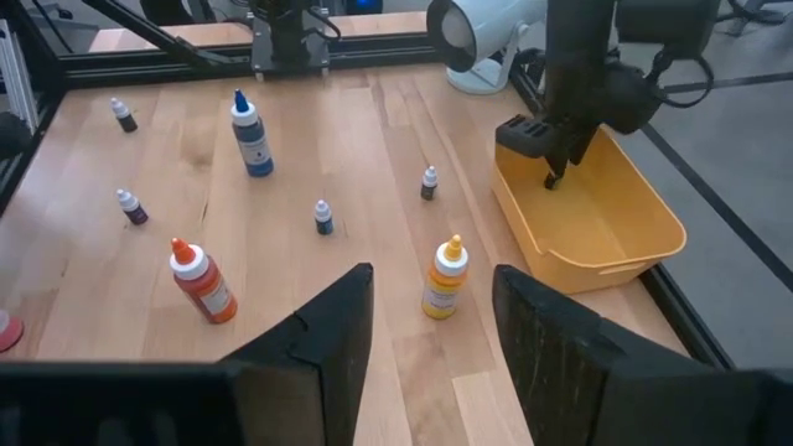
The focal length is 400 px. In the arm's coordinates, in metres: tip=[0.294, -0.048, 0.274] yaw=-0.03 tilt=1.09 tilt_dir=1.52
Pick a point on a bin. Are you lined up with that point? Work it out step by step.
Bin: pixel (599, 229)
Going straight down, the gripper lands: below the picture
Offset right in the picture ≈ 0.242 m
Offset up in the picture ≈ 0.253 m
Picture right, in the arm's axes = (cos(yaw), sin(yaw)) = (cos(-0.03), sin(-0.03)) = (1.000, -0.030)
Picture up, in the arm's axes = (-sin(yaw), cos(yaw)) = (0.030, 1.000)
Move = offset right × picture right + offset up × picture up = 0.242 × (1.000, -0.030) + 0.253 × (0.030, 1.000) = (0.250, 0.246) m
Goal = tip + move = (0.294, -0.048) + (0.250, 0.246) = (0.544, 0.198) m
Length of the move = √(0.250² + 0.246²) = 0.351 m
Lined up (within 0.02 m)? 0.351 ≥ 0.02, so no
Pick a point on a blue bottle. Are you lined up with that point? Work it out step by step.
Blue bottle: pixel (245, 122)
Going straight down, the gripper lands: below the picture
Offset right in the picture ≈ -0.177 m
Offset up in the picture ≈ 0.331 m
Picture right, in the arm's axes = (cos(yaw), sin(yaw)) = (cos(-0.03), sin(-0.03)) = (1.000, -0.030)
Picture up, in the arm's axes = (-sin(yaw), cos(yaw)) = (0.030, 1.000)
Move = offset right × picture right + offset up × picture up = -0.177 × (1.000, -0.030) + 0.331 × (0.030, 1.000) = (-0.167, 0.336) m
Goal = tip + move = (0.294, -0.048) + (-0.167, 0.336) = (0.127, 0.288) m
Length of the move = √((-0.167)² + 0.336²) = 0.375 m
Lined up (within 0.02 m)? 0.375 ≥ 0.02, so no
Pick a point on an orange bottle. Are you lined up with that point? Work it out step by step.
Orange bottle: pixel (196, 273)
Going straight down, the gripper lands: below the picture
Offset right in the picture ≈ -0.171 m
Offset up in the picture ≈ 0.129 m
Picture right, in the arm's axes = (cos(yaw), sin(yaw)) = (cos(-0.03), sin(-0.03)) = (1.000, -0.030)
Picture up, in the arm's axes = (-sin(yaw), cos(yaw)) = (0.030, 1.000)
Move = offset right × picture right + offset up × picture up = -0.171 × (1.000, -0.030) + 0.129 × (0.030, 1.000) = (-0.167, 0.134) m
Goal = tip + move = (0.294, -0.048) + (-0.167, 0.134) = (0.127, 0.086) m
Length of the move = √((-0.167)² + 0.134²) = 0.214 m
Lined up (within 0.02 m)? 0.214 ≥ 0.02, so no
